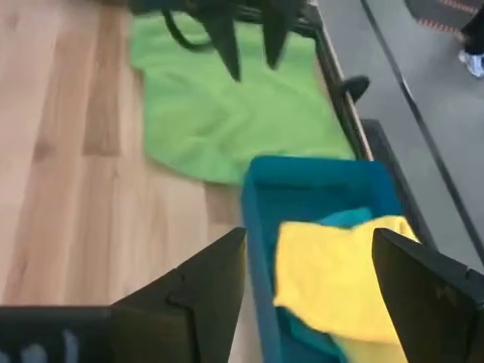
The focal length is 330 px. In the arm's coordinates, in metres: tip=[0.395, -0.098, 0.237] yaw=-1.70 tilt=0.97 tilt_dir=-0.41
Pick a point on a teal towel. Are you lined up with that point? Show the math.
Teal towel: pixel (309, 337)
Going straight down, the gripper lands at: (190, 332)
Offset right in the picture ≈ 0.119 m
Offset up in the picture ≈ 0.000 m
Picture right, in the arm's axes = (cos(yaw), sin(yaw)) = (cos(-1.70), sin(-1.70)) = (-0.129, -0.992)
Picture up, in the arm's axes = (-sin(yaw), cos(yaw)) = (0.992, -0.129)
Move = offset right * picture right + offset up * picture up = 0.119 * (-0.129, -0.992) + 0.000 * (0.992, -0.129) = (-0.015, -0.118) m
Goal = tip + move = (0.395, -0.098) + (-0.015, -0.118) = (0.380, -0.216) m
Length of the move = sqrt((-0.015)^2 + (-0.118)^2) = 0.119 m
Lined up (within 0.02 m)? 0.119 >= 0.02, so no
